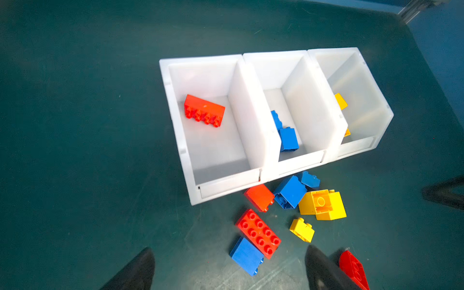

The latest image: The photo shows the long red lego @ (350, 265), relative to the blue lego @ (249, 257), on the right.
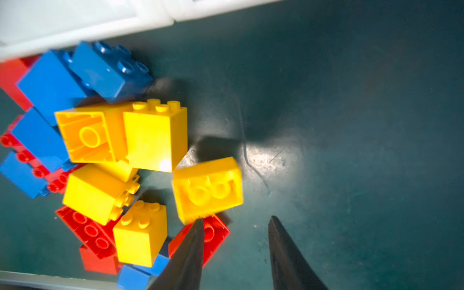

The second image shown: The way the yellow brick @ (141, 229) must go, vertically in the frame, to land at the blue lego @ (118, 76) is up.
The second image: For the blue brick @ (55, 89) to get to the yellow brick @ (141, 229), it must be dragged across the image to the right.
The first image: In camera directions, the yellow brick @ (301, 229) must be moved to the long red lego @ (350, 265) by 75 millimeters right, 52 millimeters down and 3 millimeters back.
